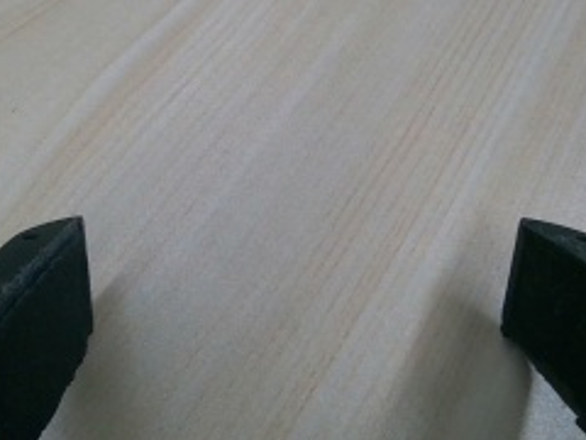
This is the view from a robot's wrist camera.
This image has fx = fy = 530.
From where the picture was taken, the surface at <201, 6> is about 6 inches away.
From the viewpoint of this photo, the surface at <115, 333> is 4 inches away.
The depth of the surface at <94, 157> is 5 inches.
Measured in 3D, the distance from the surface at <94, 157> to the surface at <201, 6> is 2 inches.
